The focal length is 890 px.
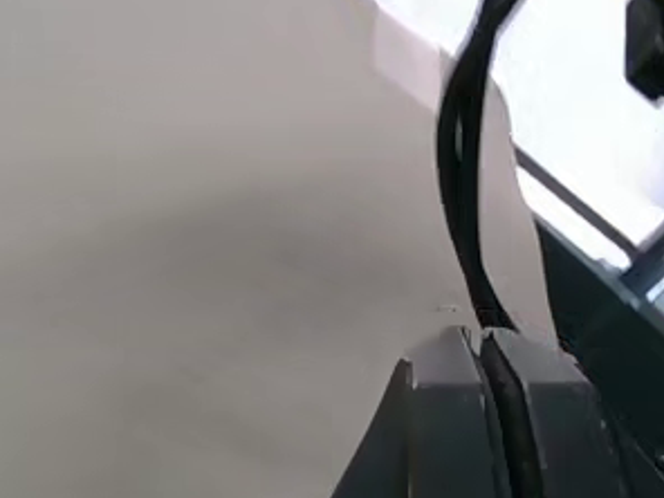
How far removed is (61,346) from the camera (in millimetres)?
245

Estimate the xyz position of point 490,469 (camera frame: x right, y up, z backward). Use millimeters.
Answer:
(12, -17, -67)

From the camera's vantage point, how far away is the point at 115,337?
260mm

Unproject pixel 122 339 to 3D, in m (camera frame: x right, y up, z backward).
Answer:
(-0.060, -0.027, -0.261)

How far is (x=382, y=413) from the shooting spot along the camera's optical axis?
0.076 metres

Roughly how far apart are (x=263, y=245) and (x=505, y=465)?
0.279m

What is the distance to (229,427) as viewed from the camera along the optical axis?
0.260 metres

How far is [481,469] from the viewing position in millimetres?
67

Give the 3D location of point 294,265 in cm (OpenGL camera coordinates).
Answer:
(-1.4, -0.7, -34.6)

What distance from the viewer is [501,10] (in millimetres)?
169

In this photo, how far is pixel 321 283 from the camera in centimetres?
34.8

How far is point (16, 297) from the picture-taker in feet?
0.817

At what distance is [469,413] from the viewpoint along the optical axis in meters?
0.073
